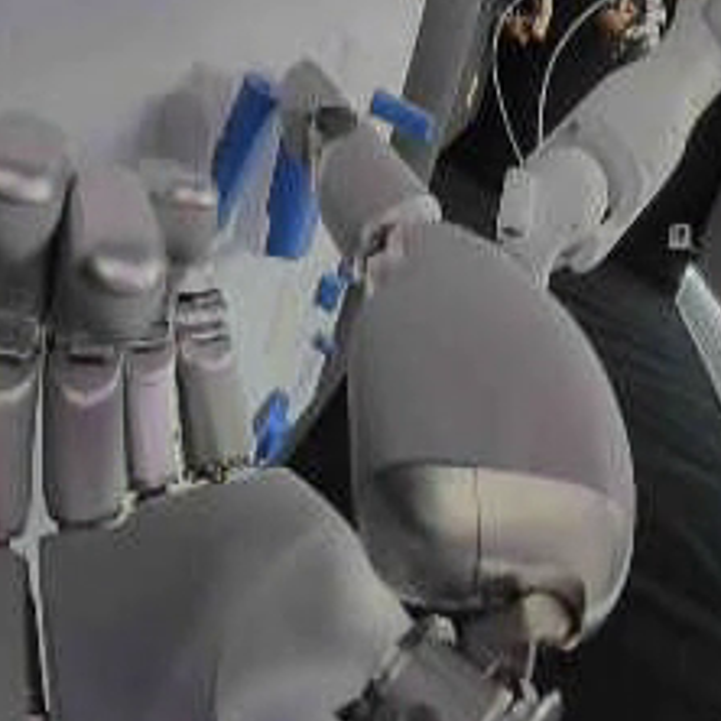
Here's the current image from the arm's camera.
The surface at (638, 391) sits 70.6 inches from the camera.
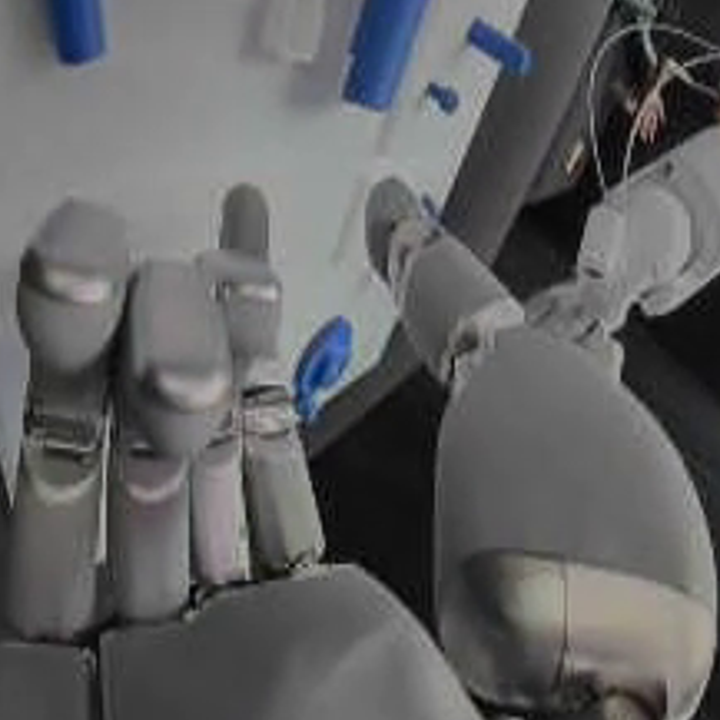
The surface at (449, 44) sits 10.2 inches from the camera.
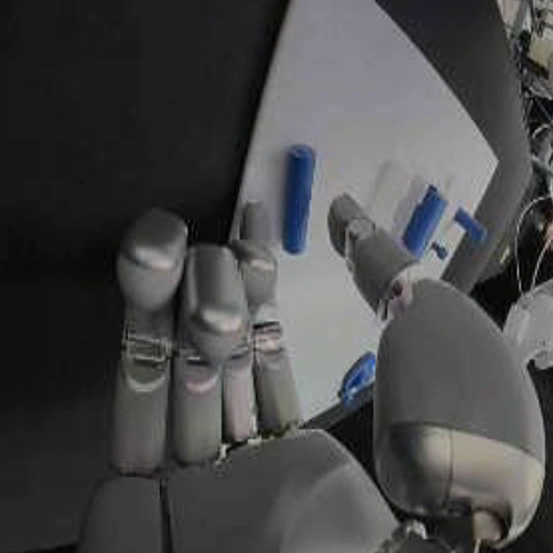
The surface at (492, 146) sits 10.7 inches from the camera.
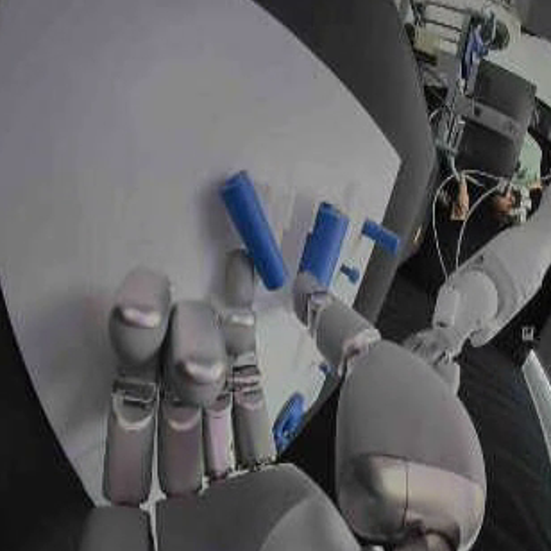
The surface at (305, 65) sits 4.8 inches from the camera.
